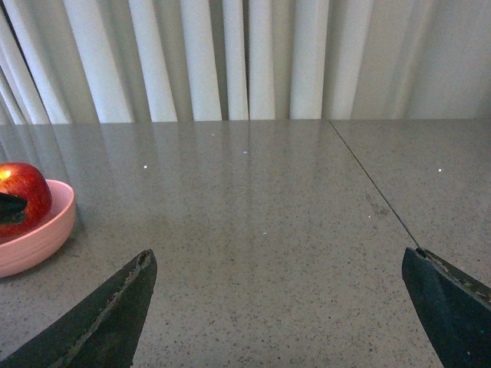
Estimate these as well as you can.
how much further does the gripper need to advance to be level with the bowl @ (42, 231)
(Unit: m)
Roughly 0.145 m ahead of the tips.
you're the gripper. is the apple @ (27, 192) less than 0.72 m from your fingertips? Yes or no?
yes
Quick one: lateral offset from the jaws to the bowl @ (42, 231) in m?
For the bowl @ (42, 231): 0.196 m left.
